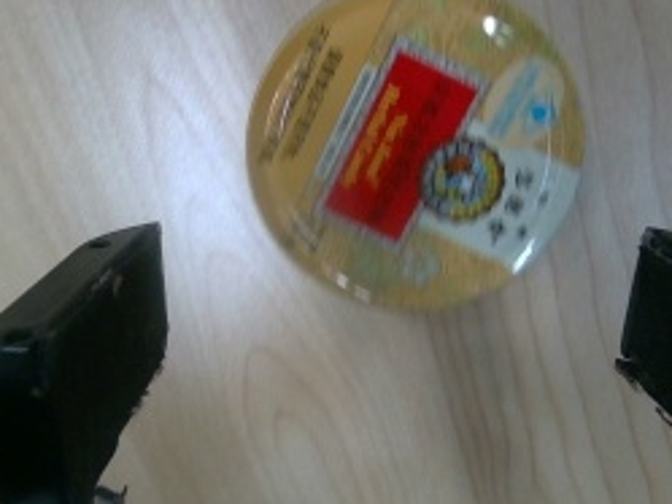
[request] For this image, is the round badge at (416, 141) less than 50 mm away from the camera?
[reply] no
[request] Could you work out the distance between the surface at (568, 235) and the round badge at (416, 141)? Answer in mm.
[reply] 55 mm
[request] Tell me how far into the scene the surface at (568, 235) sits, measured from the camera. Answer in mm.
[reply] 149 mm
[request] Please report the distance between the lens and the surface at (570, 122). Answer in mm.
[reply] 116 mm
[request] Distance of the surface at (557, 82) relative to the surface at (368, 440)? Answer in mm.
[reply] 111 mm
